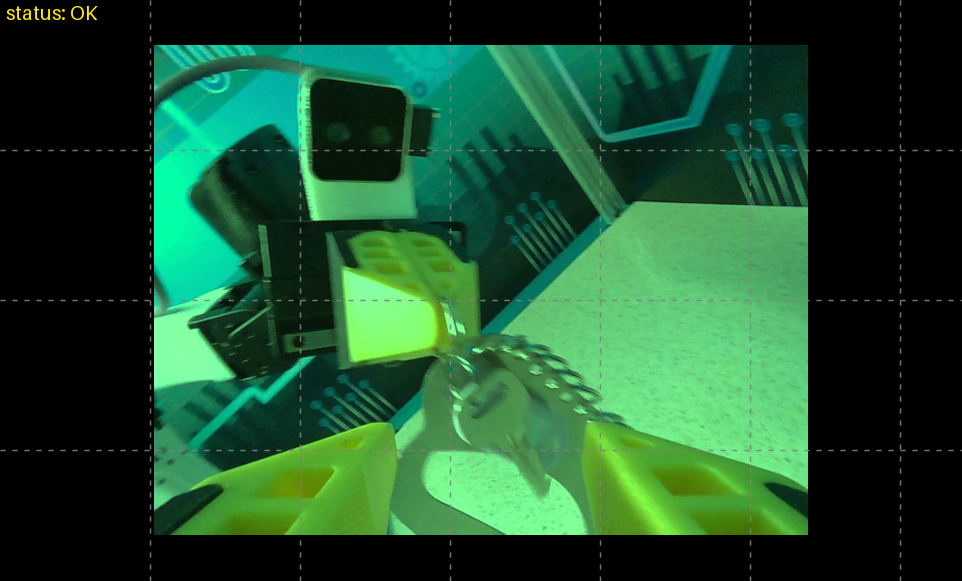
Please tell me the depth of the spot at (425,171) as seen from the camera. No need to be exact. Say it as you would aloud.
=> seventy-five centimetres
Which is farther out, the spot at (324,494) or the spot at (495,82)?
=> the spot at (495,82)
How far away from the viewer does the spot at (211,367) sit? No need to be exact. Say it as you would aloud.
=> twenty-nine centimetres
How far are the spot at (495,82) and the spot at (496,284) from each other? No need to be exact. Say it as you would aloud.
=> thirty-nine centimetres
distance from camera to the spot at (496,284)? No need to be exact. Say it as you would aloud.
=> eighty-five centimetres
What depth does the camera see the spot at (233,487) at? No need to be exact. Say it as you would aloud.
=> six centimetres
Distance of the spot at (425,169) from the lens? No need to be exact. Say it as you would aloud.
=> seventy-five centimetres
